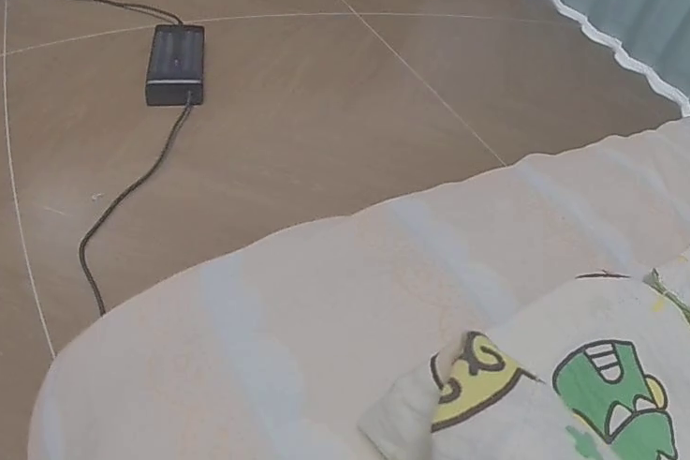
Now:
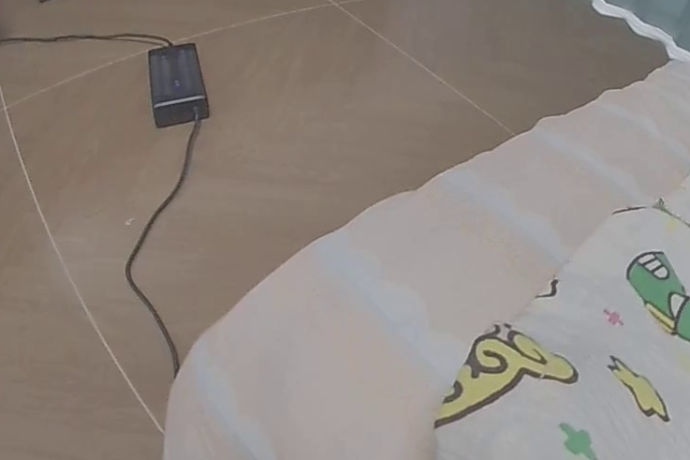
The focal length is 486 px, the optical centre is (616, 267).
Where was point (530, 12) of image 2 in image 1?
[551, 54]
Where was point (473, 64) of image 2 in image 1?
[484, 96]
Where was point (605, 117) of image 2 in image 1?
[603, 163]
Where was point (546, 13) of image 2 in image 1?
[567, 58]
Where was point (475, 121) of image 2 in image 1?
[475, 154]
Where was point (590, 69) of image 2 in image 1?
[602, 119]
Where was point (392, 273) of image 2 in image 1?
[274, 324]
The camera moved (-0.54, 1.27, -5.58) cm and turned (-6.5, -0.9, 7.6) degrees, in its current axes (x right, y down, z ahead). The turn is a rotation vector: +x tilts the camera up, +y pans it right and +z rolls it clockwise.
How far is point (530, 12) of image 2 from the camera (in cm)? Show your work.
In image 1: (551, 54)
Lens distortion: too large to triangulate
Depth ≈ 149.7 cm
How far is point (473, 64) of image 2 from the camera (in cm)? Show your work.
In image 1: (484, 96)
Lens distortion: too large to triangulate
Depth ≈ 113.0 cm
